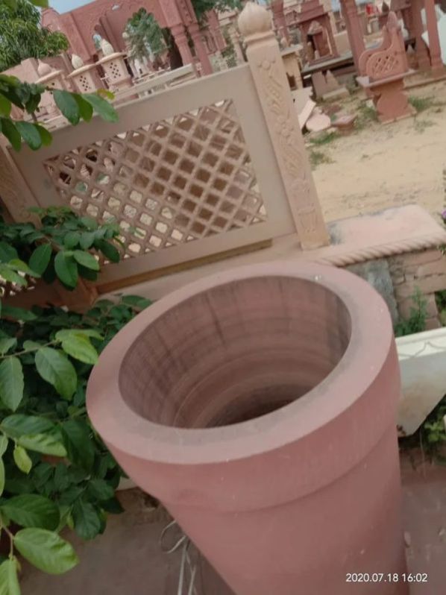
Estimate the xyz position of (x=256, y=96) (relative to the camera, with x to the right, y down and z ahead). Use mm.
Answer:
(123, -745, 1638)

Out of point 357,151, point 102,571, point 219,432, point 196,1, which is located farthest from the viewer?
point 196,1

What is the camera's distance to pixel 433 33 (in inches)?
258

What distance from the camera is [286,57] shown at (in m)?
7.71

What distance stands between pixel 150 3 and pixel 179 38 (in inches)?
56.2

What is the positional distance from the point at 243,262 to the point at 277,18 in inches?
405

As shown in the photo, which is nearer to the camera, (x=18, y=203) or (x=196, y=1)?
(x=18, y=203)

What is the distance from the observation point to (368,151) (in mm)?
4945

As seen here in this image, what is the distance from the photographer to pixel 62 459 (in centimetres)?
163

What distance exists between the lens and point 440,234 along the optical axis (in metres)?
1.75

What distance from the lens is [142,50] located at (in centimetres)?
1203

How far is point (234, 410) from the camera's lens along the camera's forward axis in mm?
1454

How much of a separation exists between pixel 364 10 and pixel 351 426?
649 inches

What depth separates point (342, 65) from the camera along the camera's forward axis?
28.0ft

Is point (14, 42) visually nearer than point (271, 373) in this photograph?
No

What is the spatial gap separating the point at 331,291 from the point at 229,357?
45 cm

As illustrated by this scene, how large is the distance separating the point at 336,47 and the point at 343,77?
1813 mm

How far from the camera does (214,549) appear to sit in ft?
3.12

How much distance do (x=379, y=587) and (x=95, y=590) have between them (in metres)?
1.02

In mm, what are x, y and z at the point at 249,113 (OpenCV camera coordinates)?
(100, -694, 1666)

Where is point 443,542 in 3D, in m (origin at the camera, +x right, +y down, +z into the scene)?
(0.68, 0.75, 1.36)

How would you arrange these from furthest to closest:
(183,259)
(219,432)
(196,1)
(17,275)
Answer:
(196,1) > (183,259) > (17,275) > (219,432)

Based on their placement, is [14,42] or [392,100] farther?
[14,42]
